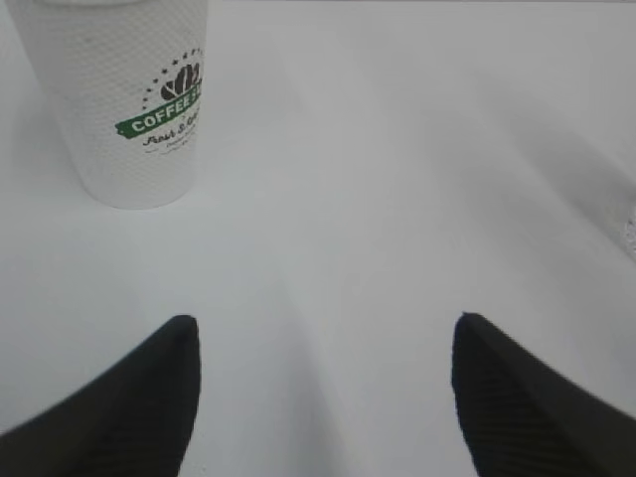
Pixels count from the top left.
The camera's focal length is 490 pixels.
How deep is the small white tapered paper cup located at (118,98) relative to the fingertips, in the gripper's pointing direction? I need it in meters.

Something like 0.095 m.

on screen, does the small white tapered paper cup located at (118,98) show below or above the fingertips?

In the image, the small white tapered paper cup located at (118,98) is above the fingertips.

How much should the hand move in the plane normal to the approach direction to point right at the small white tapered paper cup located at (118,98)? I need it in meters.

Shift 0.081 m to the left and 0.049 m up.

